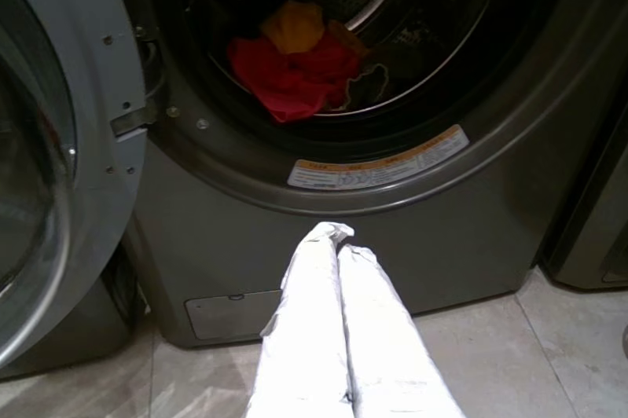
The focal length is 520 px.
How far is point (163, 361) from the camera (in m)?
0.87
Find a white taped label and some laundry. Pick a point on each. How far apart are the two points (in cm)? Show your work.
White taped label: pixel (314, 174), depth ≈ 66.2 cm
Laundry: pixel (297, 82), depth ≈ 72.1 cm
Offset in the image plane ≈ 14.3 cm
Depth offset = 72.1 − 66.2 = 5.9 cm
Total distance = √(offset in the image plane² + depth offset²) = √(14.3² + 5.9²) = 15.5 cm
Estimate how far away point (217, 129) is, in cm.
59.7
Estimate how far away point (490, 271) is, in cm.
84.1
